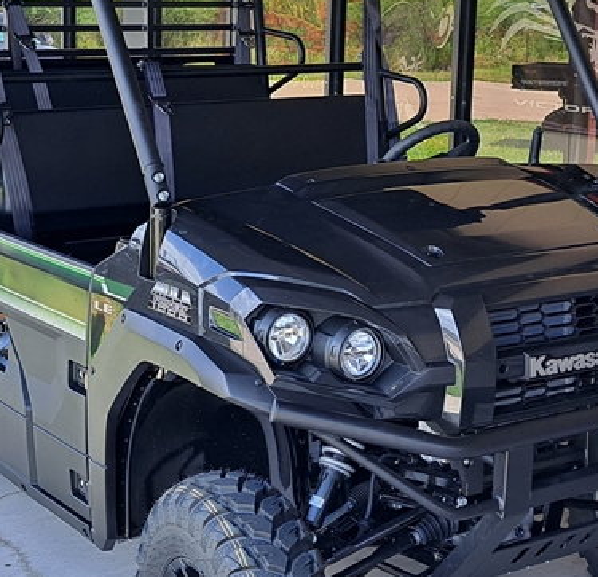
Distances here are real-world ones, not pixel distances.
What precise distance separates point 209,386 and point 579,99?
412 cm

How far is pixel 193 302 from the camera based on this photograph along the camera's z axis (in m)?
2.81

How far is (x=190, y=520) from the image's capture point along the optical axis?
2.86m

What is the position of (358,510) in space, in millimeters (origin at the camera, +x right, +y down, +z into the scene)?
(131, 493, 3058)

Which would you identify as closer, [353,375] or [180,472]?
[353,375]

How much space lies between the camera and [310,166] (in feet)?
13.0

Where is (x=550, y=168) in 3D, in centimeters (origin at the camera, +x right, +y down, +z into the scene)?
(64, -31, 352)

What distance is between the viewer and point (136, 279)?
301 cm

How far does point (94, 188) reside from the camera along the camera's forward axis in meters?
3.77

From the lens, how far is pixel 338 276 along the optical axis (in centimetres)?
272

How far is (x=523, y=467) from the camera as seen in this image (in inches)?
106

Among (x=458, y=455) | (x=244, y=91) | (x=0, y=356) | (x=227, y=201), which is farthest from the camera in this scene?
(x=244, y=91)

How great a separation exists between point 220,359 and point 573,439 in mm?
818

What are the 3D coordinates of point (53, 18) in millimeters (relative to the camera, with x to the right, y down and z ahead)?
(-1981, -2180, 11131)

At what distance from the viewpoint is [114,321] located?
3076 mm

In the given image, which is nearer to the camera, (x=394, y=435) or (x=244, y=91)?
(x=394, y=435)

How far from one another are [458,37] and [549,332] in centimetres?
450

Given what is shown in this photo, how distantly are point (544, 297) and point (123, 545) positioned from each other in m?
1.77

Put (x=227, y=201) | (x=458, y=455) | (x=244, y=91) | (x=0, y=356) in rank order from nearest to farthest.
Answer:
(x=458, y=455) < (x=227, y=201) < (x=0, y=356) < (x=244, y=91)

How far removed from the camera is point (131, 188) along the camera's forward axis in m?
3.84

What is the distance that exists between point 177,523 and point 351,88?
4309 mm

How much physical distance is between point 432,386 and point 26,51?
2142 millimetres

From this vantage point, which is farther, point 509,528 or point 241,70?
point 241,70
